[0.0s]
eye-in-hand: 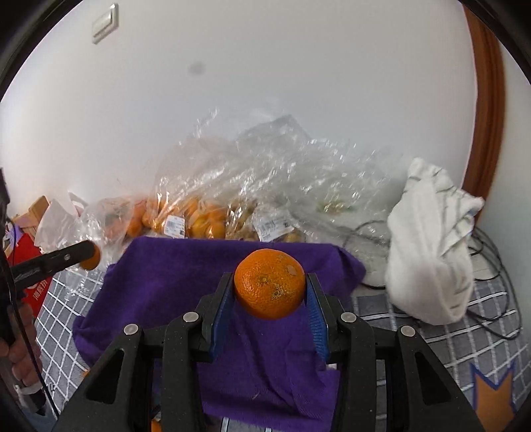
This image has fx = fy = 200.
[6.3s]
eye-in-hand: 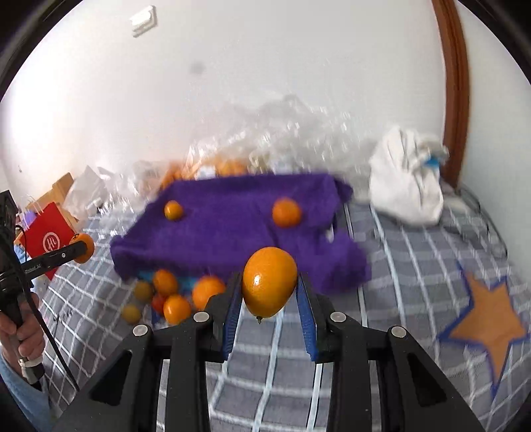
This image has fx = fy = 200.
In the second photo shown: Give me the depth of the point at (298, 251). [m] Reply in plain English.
The point at (298, 251) sits about 0.251 m away.
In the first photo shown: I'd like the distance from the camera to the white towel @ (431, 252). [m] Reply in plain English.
I'd say 0.166 m.
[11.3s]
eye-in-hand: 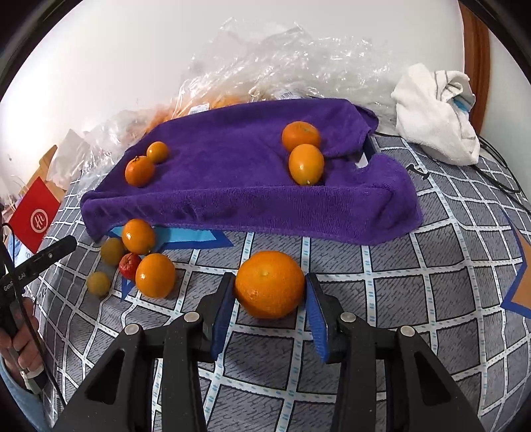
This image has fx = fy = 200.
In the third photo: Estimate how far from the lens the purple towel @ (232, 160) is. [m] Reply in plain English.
Somewhere near 0.224 m.
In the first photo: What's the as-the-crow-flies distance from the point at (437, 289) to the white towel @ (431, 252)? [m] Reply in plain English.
My estimate is 0.040 m.
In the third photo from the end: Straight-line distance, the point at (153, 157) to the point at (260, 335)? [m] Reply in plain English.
About 0.402 m apart.
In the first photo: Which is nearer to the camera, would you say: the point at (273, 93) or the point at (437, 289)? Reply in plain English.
That would be the point at (437, 289).
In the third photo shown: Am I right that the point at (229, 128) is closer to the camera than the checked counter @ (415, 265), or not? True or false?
False.
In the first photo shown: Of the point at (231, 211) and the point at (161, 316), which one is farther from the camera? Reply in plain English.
Looks like the point at (231, 211).
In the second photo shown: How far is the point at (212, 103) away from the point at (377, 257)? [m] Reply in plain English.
Just about 0.490 m.
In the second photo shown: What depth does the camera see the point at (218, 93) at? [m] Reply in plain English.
Somewhere near 0.417 m.
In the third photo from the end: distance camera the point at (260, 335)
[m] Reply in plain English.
The depth is 0.200 m.
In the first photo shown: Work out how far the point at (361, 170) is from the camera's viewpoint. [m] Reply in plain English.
It's roughly 0.283 m from the lens.
